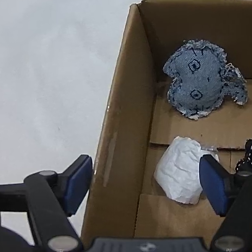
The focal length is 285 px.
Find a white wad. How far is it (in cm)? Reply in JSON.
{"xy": [181, 176], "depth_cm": 19.8}
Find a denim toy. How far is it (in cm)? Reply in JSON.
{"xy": [198, 82], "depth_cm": 22.5}
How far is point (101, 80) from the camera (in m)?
0.309
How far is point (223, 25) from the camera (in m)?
0.203
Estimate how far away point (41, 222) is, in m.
0.067
